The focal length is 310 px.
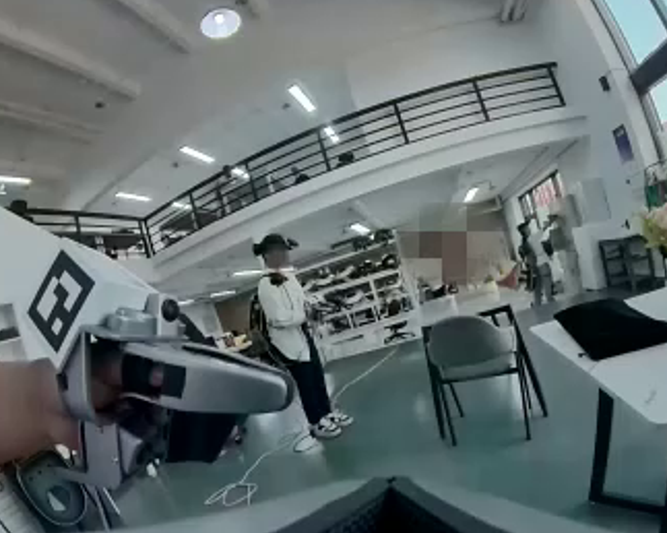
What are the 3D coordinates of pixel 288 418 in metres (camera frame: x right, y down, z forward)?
(-0.516, 1.550, 3.027)

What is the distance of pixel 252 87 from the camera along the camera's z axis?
16.885ft

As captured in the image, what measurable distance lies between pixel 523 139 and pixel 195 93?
209.05 inches

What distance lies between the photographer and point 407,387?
2.81 m

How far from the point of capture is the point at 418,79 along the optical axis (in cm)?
448.7

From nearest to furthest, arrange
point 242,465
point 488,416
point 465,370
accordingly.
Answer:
point 465,370 < point 488,416 < point 242,465

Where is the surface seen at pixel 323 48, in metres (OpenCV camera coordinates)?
(-0.274, -3.508, 4.716)

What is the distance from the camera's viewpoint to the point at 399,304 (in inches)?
183.91

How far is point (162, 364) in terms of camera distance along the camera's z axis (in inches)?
6.98

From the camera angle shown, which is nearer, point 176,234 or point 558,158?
point 558,158

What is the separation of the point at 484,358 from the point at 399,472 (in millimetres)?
820

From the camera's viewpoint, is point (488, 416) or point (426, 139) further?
point (426, 139)

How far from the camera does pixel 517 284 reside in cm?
445.9

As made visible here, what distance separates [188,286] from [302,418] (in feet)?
13.45

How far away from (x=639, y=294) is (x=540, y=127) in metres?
2.72

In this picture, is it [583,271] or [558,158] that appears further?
[558,158]

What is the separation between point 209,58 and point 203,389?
6.09m

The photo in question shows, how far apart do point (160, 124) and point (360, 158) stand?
3.83 meters

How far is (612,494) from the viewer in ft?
2.18

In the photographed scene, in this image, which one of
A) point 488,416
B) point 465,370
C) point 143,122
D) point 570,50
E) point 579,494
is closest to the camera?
point 579,494

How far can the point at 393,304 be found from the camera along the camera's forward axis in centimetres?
470.3

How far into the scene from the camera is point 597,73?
2.94 m

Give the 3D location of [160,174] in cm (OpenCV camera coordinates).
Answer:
(-388.5, -210.8, 681.1)
